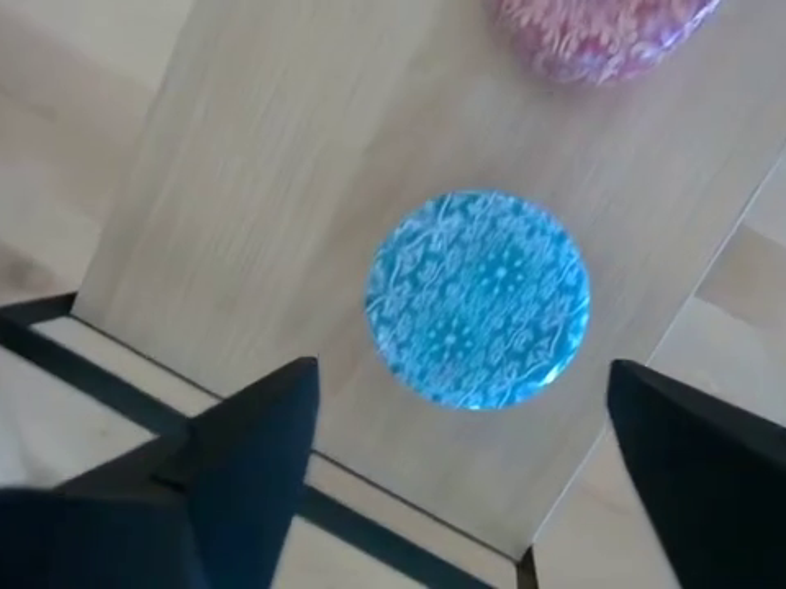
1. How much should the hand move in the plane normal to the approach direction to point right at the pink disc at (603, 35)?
3.4 centimetres right, then 6.9 centimetres up
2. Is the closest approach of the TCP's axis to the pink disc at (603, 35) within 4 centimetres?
no
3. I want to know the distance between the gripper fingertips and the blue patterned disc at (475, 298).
~3.9 centimetres
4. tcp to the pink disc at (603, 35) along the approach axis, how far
~4.7 centimetres
